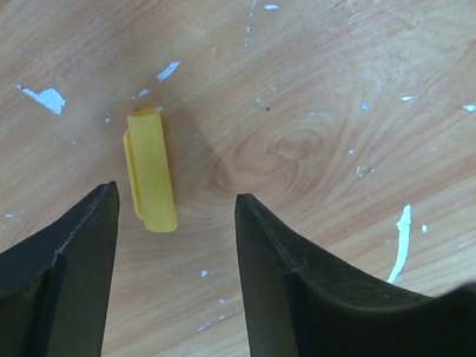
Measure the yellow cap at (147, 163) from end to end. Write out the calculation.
Real size ≈ 4.4 cm
Endpoints: (139, 110), (158, 231)
Apparent size = √((158 − 139)² + (231 − 110)²) = 122 px
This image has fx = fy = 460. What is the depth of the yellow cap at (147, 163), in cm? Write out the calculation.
Distance = focal length × real size ÷ apparent size = 460 × 4.4 ÷ 122 = 16.6 cm
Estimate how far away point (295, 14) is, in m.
0.143
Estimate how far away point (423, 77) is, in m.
0.148
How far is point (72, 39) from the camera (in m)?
0.149
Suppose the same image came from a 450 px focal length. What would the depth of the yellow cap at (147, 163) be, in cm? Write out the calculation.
Distance = focal length × real size ÷ apparent size = 450 × 4.4 ÷ 122 = 16.2 cm
